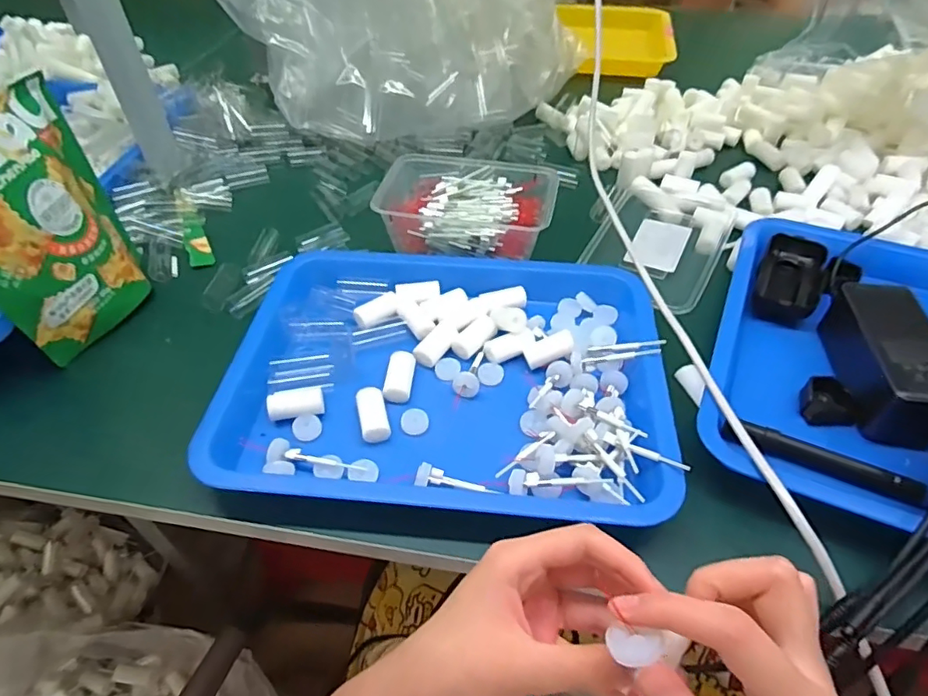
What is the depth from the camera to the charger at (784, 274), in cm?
50.4
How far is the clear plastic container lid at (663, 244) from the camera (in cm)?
55.4
